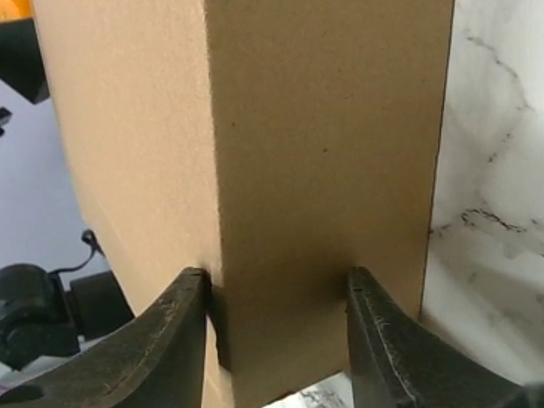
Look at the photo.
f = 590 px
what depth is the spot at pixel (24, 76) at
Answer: 423mm
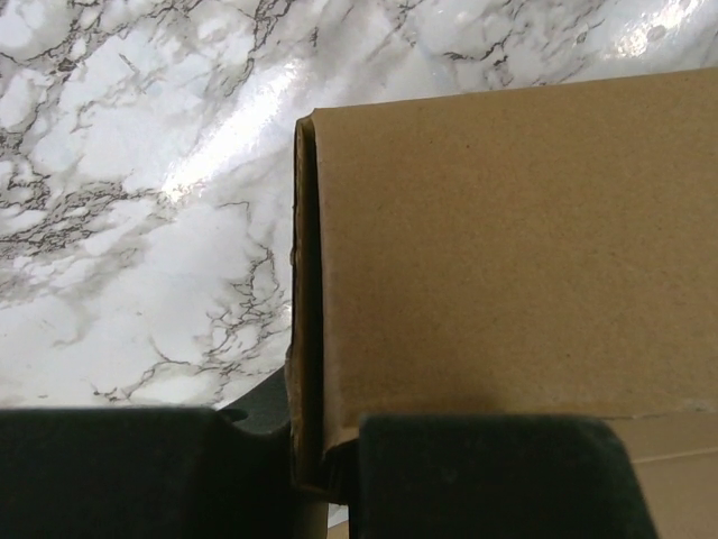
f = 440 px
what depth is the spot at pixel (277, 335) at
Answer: 256mm
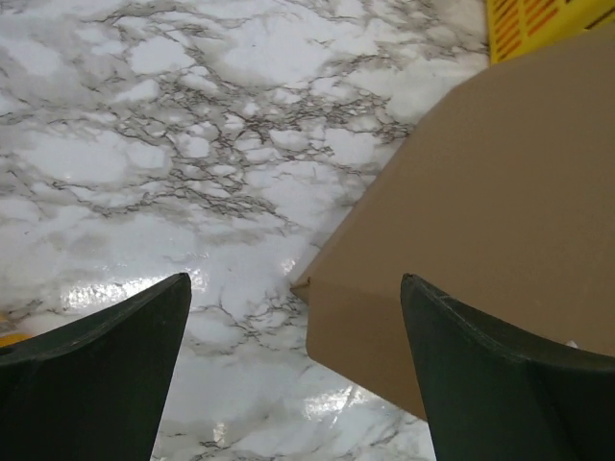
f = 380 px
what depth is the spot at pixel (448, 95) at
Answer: 378mm
